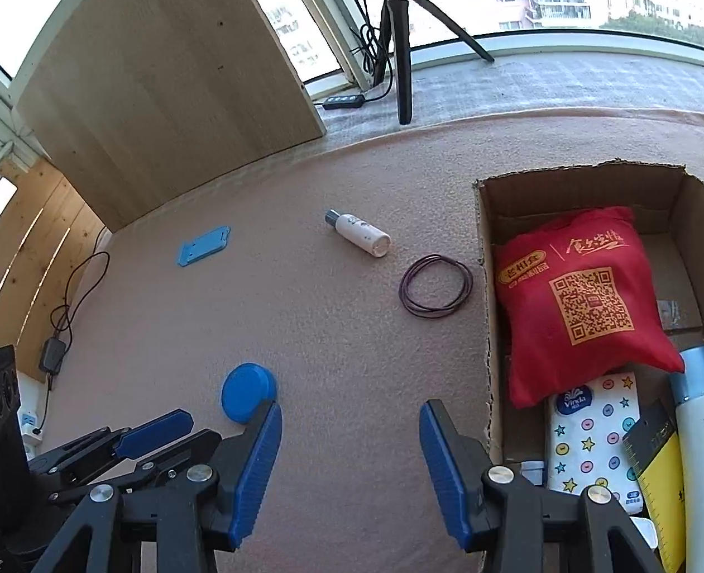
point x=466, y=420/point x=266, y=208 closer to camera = point x=466, y=420
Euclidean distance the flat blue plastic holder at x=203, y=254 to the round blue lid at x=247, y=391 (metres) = 0.212
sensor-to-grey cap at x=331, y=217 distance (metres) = 0.308
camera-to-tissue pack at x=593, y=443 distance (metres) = 0.123
